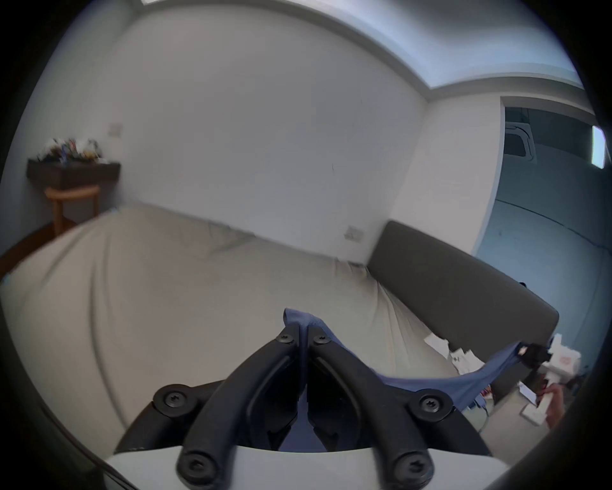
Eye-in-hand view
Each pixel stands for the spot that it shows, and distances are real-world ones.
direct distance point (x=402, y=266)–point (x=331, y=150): 99.4 centimetres.
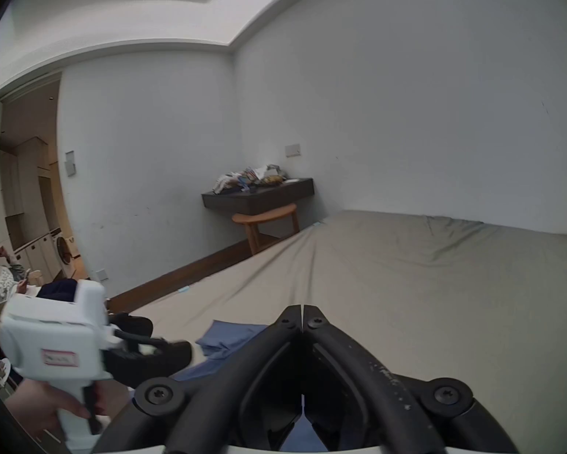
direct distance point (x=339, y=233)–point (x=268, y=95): 143.8 centimetres.
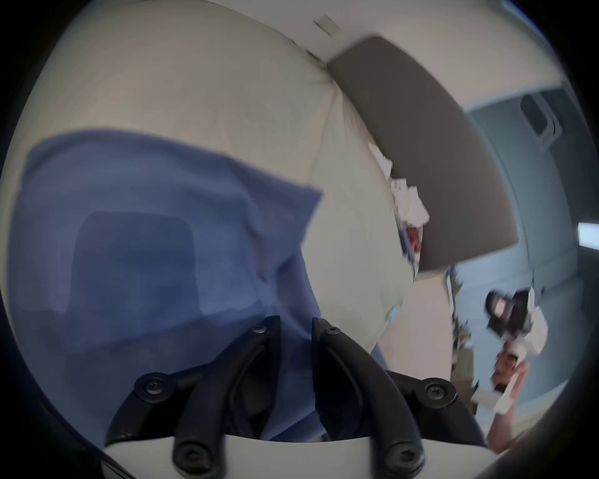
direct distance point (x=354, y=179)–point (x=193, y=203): 33.0 centimetres.
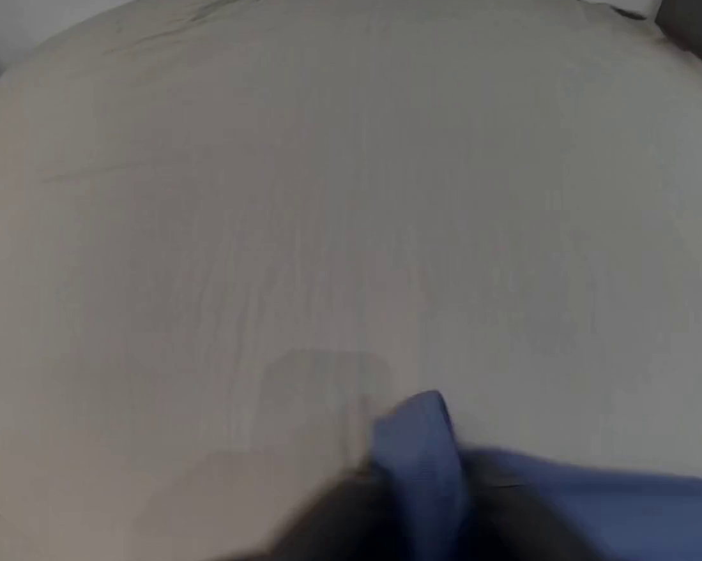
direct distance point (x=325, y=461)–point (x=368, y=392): 2.9 centimetres.
